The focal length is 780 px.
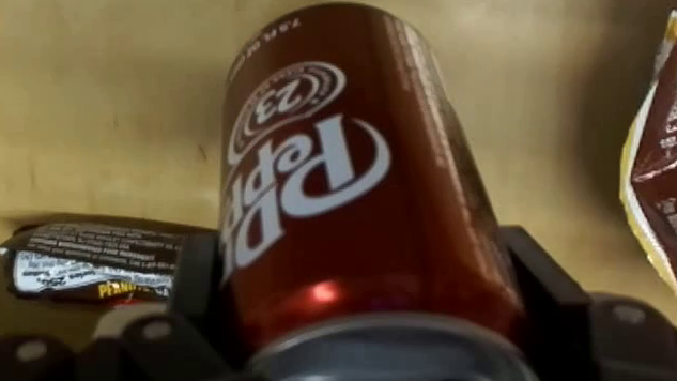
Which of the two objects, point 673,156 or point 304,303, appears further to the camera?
point 673,156

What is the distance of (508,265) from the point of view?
0.14 metres

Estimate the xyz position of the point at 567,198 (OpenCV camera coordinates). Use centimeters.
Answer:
(7.5, 0.3, 27.9)

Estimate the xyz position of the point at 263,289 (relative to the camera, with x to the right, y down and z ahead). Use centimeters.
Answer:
(-1.3, 1.7, 13.2)

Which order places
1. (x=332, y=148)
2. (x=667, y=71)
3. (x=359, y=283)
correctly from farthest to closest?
(x=667, y=71) → (x=332, y=148) → (x=359, y=283)

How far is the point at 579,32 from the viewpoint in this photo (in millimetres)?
248

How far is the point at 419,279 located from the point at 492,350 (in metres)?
0.01

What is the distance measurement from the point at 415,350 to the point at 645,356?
0.03m

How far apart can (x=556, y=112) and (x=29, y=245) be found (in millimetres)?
184

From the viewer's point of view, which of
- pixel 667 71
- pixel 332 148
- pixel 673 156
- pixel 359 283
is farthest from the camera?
pixel 673 156

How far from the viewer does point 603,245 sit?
290 millimetres

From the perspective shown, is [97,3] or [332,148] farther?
[97,3]

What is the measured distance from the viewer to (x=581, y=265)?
11.63 inches

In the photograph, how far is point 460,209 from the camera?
5.70 inches

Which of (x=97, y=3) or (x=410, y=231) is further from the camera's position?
(x=97, y=3)

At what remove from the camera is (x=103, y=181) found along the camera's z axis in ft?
0.92

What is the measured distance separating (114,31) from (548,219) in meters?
0.16

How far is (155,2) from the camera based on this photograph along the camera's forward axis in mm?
244

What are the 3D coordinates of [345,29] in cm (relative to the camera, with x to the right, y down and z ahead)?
(0.1, -3.8, 18.5)

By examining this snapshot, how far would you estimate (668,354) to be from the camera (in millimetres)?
118

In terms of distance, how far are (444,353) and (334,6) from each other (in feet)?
0.32

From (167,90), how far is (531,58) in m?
0.12

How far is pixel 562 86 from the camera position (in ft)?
0.84
